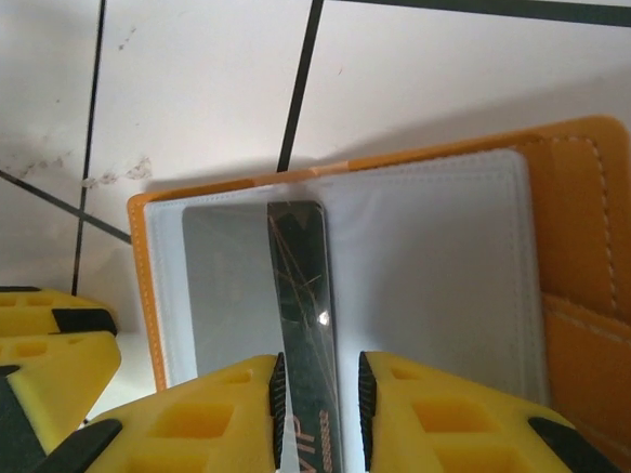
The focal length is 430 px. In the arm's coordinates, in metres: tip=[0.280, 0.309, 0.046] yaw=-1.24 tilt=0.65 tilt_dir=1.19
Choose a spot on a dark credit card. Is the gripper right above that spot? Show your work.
Dark credit card: at (300, 278)
Spot straight below the gripper: (357, 348)
Offset right in the image ≈ -0.016 m
Offset up in the image ≈ 0.017 m
Image right, in the arm's axes = (cos(yaw), sin(yaw)) = (cos(-1.24), sin(-1.24)) = (0.325, -0.946)
Image up, in the arm's axes = (-sin(yaw), cos(yaw)) = (0.946, 0.325)
Move = offset right · image right + offset up · image up = -0.016 · (0.325, -0.946) + 0.017 · (0.946, 0.325) = (0.011, 0.021) m
New position = tip + move = (0.280, 0.309) + (0.011, 0.021) = (0.291, 0.330) m
Length of the move = √(0.011² + 0.021²) = 0.024 m
Lined up (within 0.02 m)? 0.024 ≥ 0.02, so no
